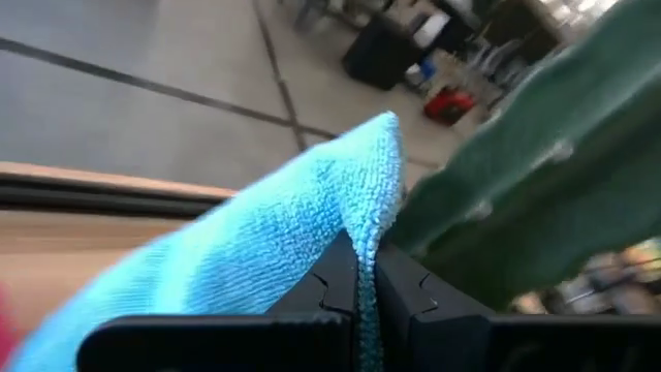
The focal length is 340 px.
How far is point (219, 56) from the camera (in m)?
2.310
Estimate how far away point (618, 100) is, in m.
0.103
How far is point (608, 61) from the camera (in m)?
0.109
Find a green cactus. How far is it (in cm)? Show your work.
Pixel: (540, 199)
Endpoints: (508, 104), (640, 241)
Size in the image = sqrt((640 - 508)**2 + (241 - 104)**2) = 190 px
True size ~ 6.5 cm
Distance = focal length * true size / size in the image = 340 * 6.5 / 190 = 11.6 cm
